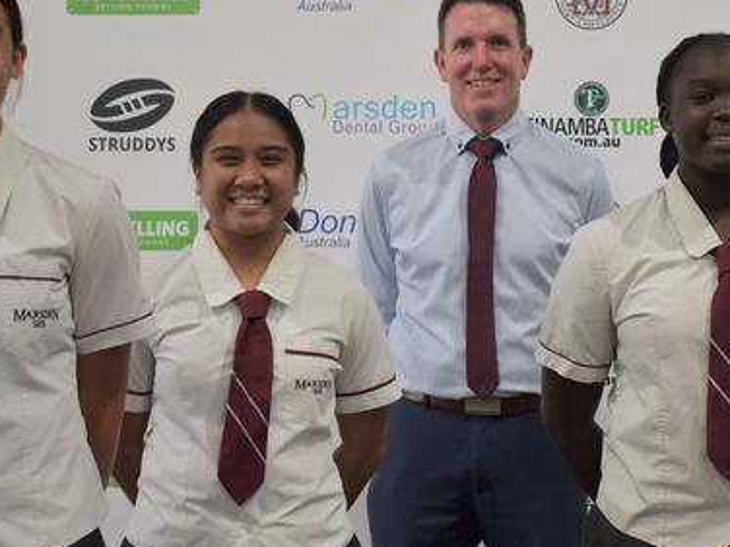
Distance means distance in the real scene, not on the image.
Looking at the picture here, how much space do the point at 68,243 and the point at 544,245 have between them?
1.46m

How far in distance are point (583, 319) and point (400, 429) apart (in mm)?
845

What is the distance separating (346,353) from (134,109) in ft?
4.70

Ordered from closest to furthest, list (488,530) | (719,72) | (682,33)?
(719,72), (488,530), (682,33)

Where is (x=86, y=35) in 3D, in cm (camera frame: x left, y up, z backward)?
(76, 65, -399)

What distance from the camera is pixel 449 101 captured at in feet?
12.4

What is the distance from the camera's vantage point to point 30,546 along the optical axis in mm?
2130

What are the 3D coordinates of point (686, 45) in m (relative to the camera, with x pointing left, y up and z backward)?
(-0.61, 0.43, -2.73)

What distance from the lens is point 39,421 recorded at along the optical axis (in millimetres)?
2168

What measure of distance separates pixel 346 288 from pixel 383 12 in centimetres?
133

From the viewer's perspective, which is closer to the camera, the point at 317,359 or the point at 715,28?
the point at 317,359

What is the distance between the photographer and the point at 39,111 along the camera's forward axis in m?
4.00

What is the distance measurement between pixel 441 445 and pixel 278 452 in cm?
72

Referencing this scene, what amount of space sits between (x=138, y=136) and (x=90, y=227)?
1740 millimetres

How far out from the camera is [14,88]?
3835 millimetres

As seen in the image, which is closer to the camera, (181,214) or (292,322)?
(292,322)

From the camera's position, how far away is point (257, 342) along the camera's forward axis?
2655 millimetres

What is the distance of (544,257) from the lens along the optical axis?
3.41m

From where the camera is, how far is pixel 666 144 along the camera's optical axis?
9.68 feet

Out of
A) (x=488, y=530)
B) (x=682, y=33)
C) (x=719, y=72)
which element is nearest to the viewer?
(x=719, y=72)

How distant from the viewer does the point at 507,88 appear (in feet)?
11.6

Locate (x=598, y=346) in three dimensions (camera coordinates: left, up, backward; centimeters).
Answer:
(-43, -13, -264)
